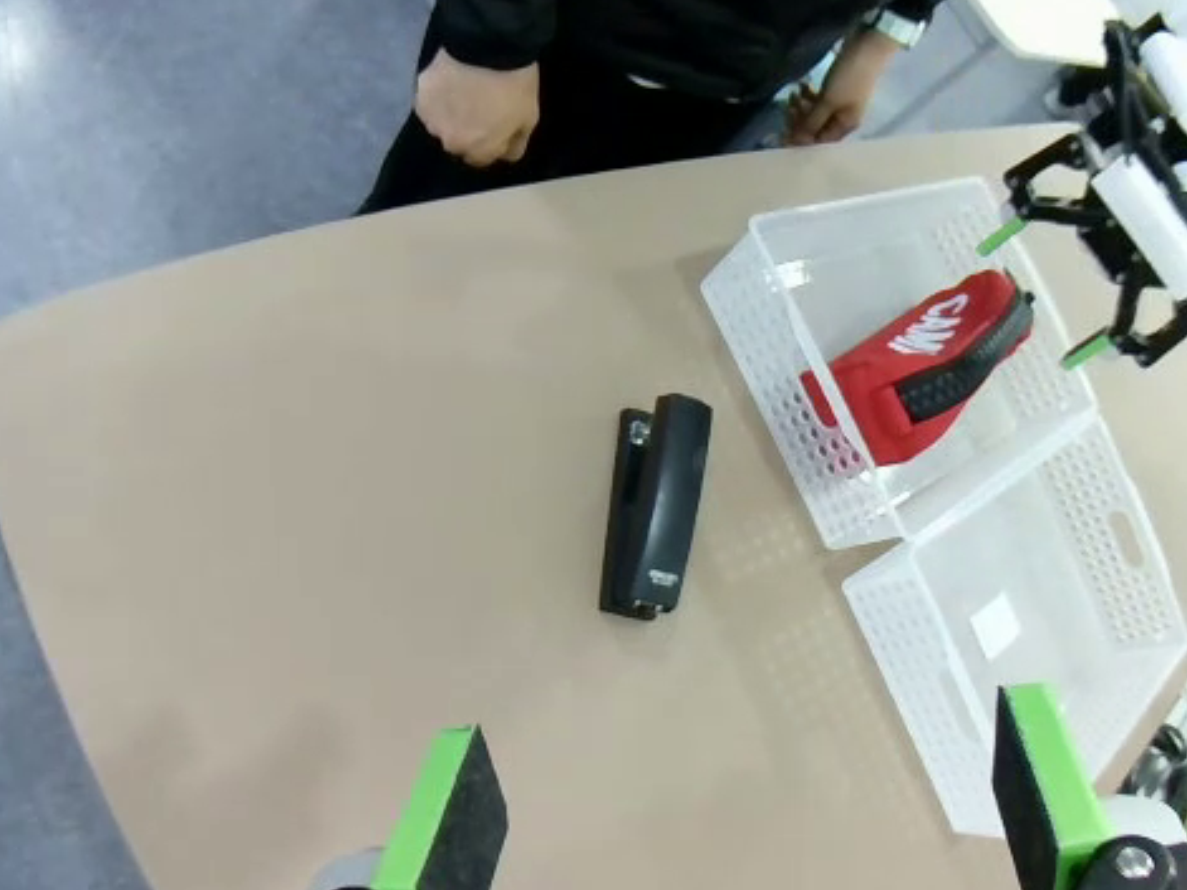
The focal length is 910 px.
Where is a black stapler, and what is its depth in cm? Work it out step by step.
Pixel: (661, 455)
Opposite edges: (640, 619), (668, 394)
Apparent size = sqrt((668 - 640)^2 + (619 - 394)^2) = 227 px
Actual size: about 11.8 cm
Depth = focal length * actual size / apparent size = 910 * 11.8 / 227 = 47.3 cm
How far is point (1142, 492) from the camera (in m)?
0.83
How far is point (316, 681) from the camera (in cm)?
38.9
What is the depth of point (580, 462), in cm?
49.9
